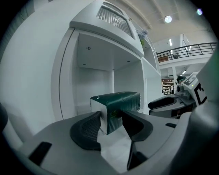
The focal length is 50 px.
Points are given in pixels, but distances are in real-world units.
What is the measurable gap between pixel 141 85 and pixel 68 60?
10.43 inches

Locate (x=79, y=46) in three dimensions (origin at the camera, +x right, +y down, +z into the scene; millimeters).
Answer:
(-94, -124, 123)

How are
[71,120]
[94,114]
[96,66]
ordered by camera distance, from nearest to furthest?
[71,120] < [94,114] < [96,66]

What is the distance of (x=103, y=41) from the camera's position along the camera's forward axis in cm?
11.8

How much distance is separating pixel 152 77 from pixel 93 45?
0.921 metres

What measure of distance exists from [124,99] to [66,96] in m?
0.108

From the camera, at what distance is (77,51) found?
0.423 feet

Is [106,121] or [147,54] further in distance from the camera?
[147,54]

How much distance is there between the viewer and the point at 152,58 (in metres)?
0.450

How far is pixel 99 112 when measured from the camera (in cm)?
9.1

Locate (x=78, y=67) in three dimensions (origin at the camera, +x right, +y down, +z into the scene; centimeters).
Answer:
(-19.2, -11.7, 28.1)

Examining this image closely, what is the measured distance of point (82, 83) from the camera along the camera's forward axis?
0.982 feet

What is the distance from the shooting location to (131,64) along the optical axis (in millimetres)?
254

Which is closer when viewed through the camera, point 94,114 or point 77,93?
point 94,114

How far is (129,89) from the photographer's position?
0.269 meters

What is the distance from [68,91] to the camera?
78 millimetres

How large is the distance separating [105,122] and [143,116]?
0.067 metres
